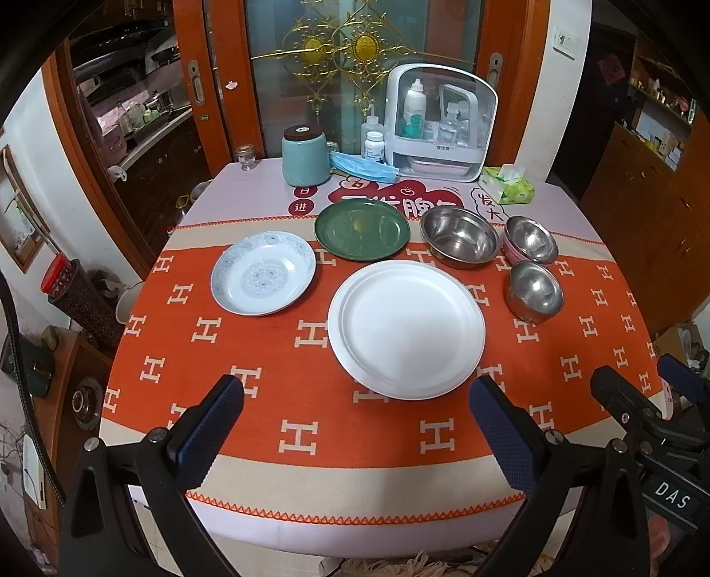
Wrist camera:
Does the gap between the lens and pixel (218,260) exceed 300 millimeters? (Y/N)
Y
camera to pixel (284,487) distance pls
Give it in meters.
0.26 meters
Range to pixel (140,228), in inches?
42 inches
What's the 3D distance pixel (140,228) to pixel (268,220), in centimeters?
109 centimeters
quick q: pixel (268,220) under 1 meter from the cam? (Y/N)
Y
